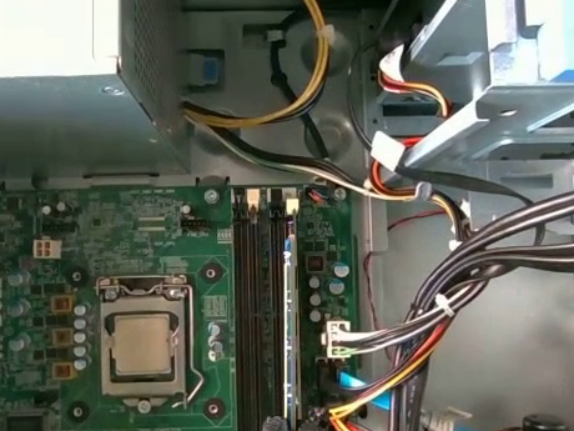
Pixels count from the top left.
How far is the processor socket seen at (146, 351) from where the picture was taken? -> 263 millimetres.
Give me the depth of the spot at (434, 204). -> 301 millimetres.
What is the depth value of the spot at (457, 123)? -> 170 millimetres.
Estimate the distance that separates the spot at (114, 5) and the processor socket seen at (146, 351). -> 182 millimetres.
